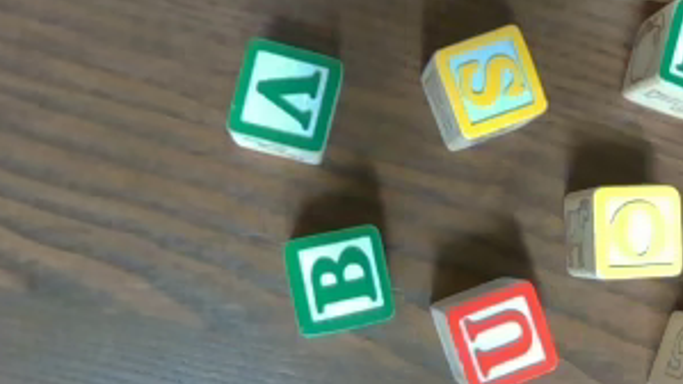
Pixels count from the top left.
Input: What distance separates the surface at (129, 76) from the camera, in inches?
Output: 10.3 inches
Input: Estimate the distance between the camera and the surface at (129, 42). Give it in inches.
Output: 10.3 inches
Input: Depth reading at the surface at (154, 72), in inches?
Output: 10.3 inches
